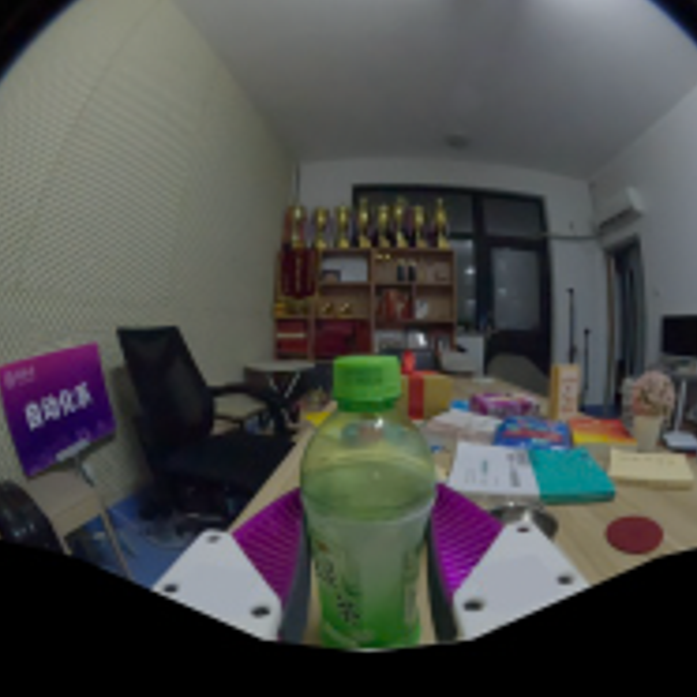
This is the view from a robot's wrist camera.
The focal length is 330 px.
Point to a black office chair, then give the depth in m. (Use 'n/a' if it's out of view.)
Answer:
(181, 402), 1.30 m
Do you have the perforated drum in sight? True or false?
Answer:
false
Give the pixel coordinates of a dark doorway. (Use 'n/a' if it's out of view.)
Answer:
(511, 282)
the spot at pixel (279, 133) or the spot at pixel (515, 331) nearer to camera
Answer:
spot at pixel (279, 133)
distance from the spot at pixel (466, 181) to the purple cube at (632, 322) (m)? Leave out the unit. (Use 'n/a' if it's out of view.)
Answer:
n/a
